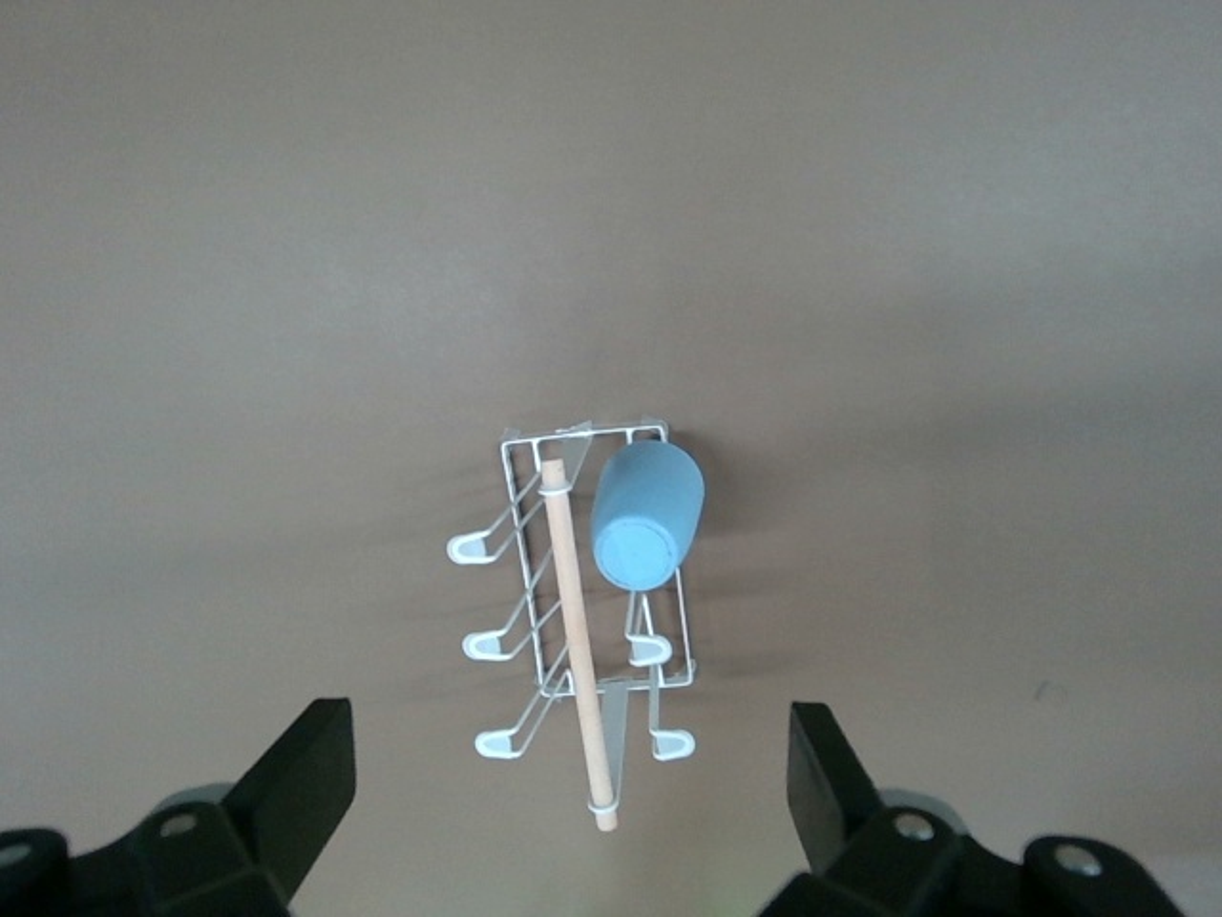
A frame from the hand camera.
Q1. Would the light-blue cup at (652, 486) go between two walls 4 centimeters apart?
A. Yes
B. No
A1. B

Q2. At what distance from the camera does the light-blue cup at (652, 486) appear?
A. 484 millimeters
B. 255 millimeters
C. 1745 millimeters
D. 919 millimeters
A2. A

